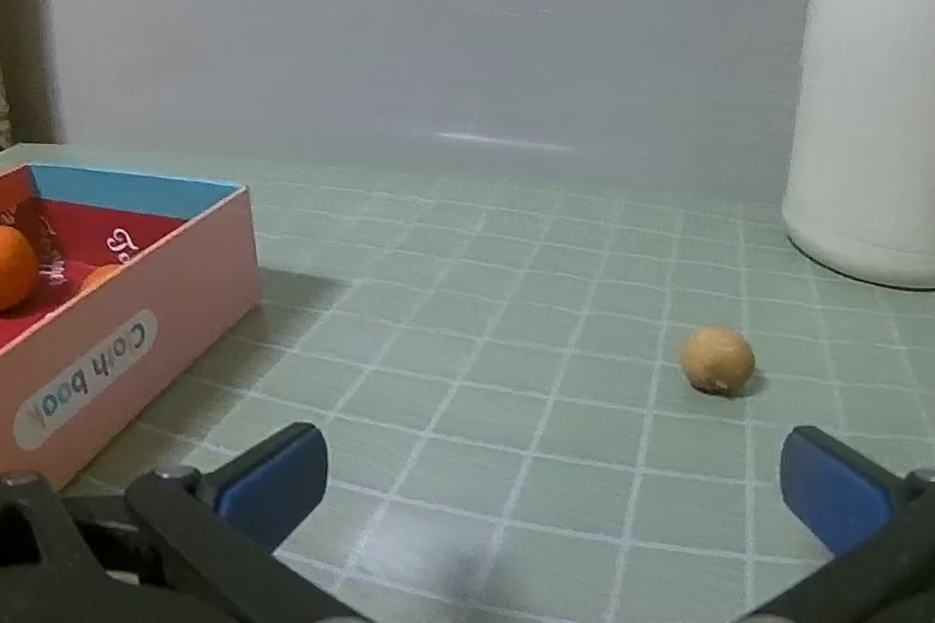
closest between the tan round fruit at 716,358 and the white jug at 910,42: tan round fruit
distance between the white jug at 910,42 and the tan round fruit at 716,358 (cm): 19.0
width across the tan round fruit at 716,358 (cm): 3.0
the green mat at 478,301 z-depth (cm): 34.0
